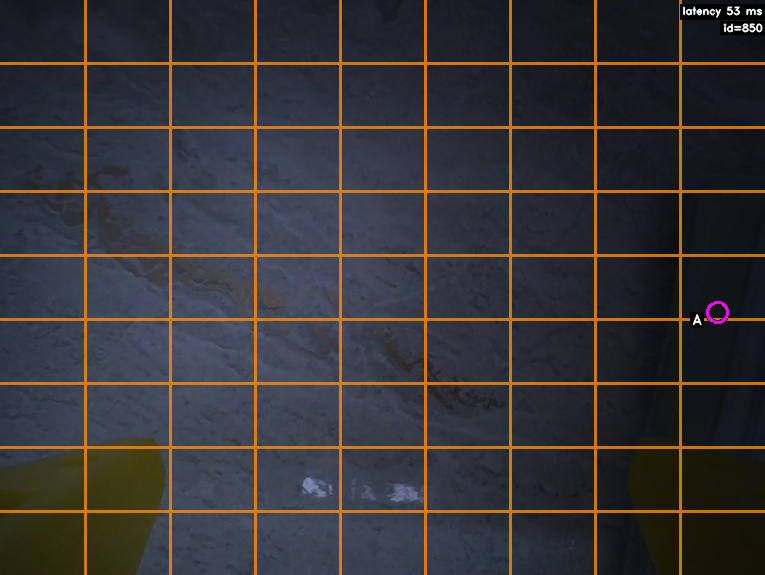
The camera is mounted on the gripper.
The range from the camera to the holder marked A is 90 mm.
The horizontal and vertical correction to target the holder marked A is 63 mm to the right and 28 mm up.
